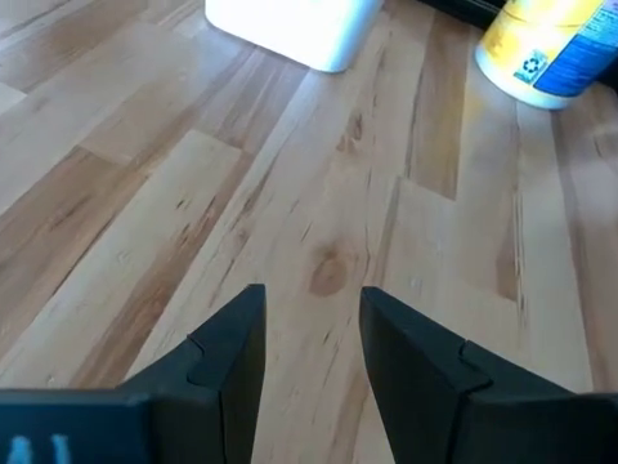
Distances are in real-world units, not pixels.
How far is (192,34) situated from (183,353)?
1.012 feet

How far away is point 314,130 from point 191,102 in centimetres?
8.5

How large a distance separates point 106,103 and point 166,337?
15.3 cm

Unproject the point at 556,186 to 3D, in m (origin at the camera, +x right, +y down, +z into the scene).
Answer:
(0.195, -0.036, 0.341)

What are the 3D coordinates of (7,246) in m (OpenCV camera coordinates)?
(-0.134, 0.007, 0.175)

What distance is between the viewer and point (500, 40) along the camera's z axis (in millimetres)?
401

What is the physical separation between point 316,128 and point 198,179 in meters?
0.099

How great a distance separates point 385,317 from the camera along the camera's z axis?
3.46 inches

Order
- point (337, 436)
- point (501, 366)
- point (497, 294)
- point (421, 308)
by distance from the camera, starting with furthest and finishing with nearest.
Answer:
point (497, 294) → point (421, 308) → point (337, 436) → point (501, 366)

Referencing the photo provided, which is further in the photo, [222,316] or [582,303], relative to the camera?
[582,303]

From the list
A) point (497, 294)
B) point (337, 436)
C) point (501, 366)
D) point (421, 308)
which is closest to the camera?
point (501, 366)

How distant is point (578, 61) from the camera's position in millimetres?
375

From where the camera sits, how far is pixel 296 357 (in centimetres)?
18.8

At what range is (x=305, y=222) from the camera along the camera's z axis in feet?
0.779

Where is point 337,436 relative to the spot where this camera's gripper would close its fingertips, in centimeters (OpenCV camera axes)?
(0.9, 6.5, 6.4)

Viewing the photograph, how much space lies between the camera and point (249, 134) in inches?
10.48

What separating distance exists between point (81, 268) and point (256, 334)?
0.439 ft

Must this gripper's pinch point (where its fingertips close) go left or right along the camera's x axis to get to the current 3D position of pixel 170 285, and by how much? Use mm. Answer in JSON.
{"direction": "left", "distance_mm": 67}

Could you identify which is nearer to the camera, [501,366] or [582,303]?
[501,366]

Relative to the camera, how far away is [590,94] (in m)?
0.475

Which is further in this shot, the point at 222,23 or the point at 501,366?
the point at 222,23

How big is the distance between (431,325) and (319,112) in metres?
0.244

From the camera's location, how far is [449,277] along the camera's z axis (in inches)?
9.71

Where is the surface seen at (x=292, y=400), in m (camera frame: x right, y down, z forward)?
(-0.007, 0.072, 0.177)

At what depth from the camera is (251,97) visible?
290 millimetres

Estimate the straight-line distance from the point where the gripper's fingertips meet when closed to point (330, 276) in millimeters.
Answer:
111

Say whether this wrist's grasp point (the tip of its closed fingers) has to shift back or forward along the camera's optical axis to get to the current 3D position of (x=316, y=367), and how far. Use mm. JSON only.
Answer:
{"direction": "forward", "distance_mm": 79}
